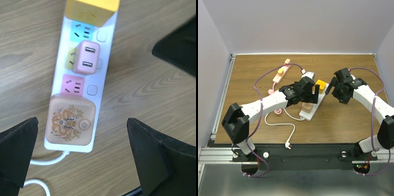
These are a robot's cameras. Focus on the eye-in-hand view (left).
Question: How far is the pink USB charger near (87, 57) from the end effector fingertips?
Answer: Approximately 9.0 cm.

